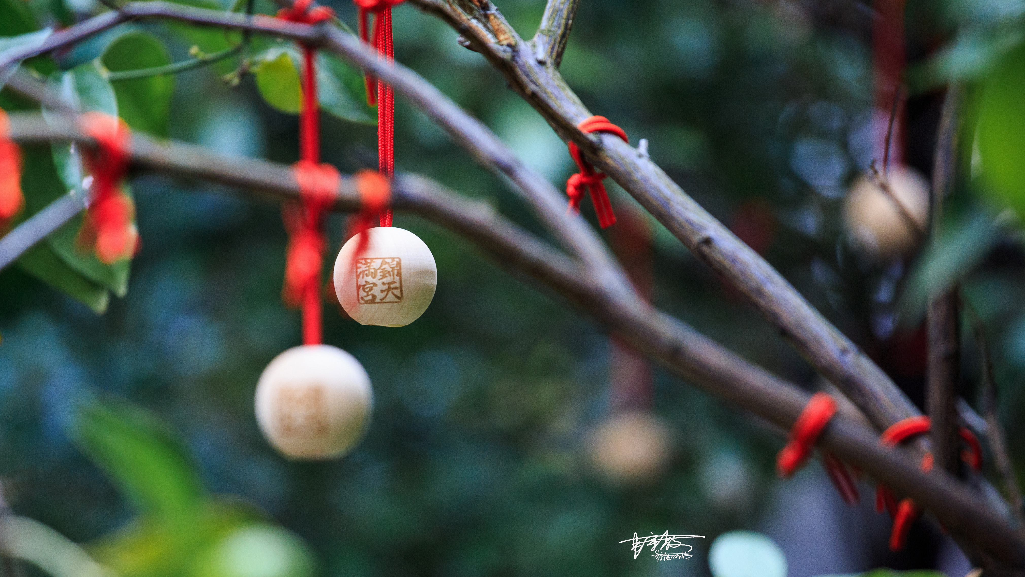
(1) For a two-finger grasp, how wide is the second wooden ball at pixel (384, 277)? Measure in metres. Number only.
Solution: 0.037
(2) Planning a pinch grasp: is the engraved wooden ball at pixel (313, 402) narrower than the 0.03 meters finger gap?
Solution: No
